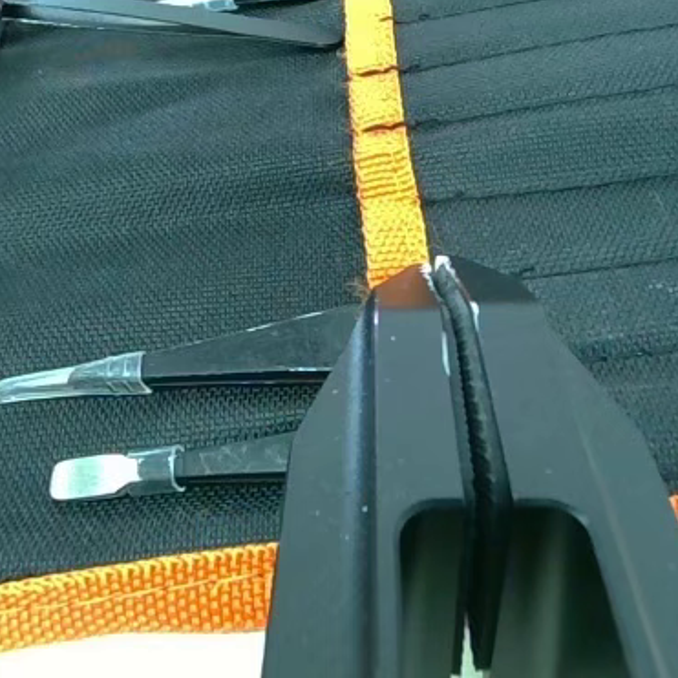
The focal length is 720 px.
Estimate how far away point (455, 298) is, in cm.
8.1
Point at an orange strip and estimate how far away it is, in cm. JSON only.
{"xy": [390, 211], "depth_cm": 12.2}
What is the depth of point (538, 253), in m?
0.115
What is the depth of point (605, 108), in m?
0.128
